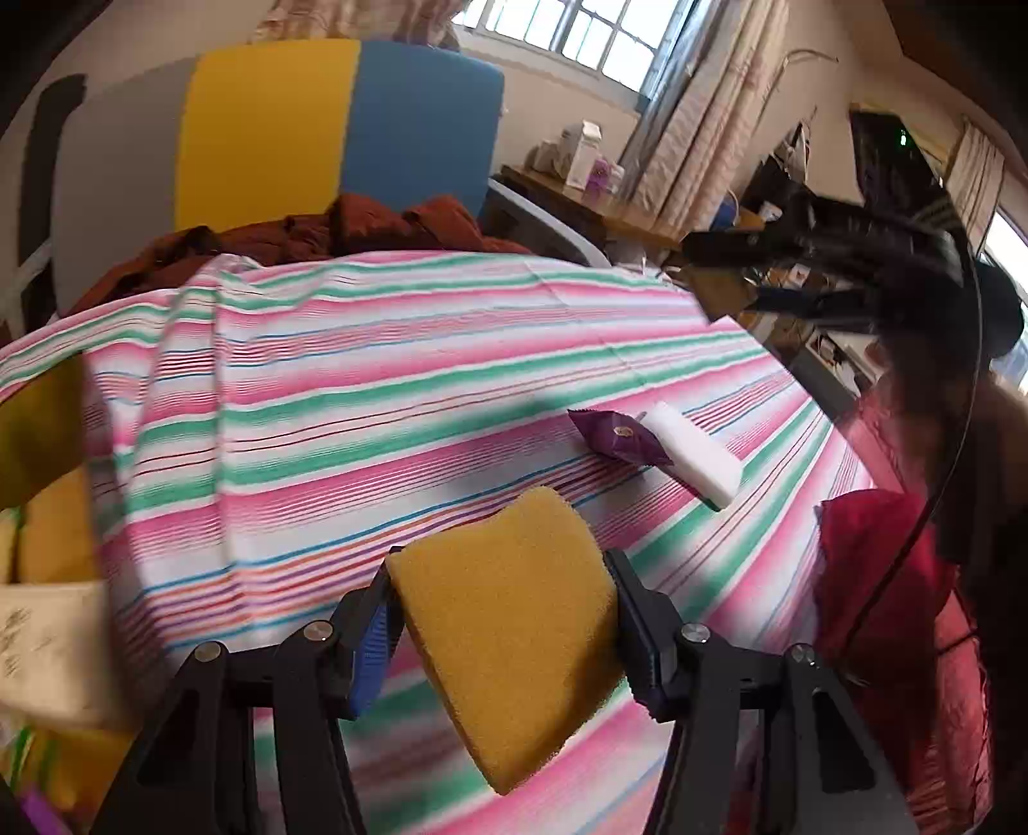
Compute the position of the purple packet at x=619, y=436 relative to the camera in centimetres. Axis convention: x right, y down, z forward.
7.4, -0.8, 24.8
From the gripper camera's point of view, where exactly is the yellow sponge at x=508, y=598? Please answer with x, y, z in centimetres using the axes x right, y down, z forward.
0.1, 3.9, 9.8
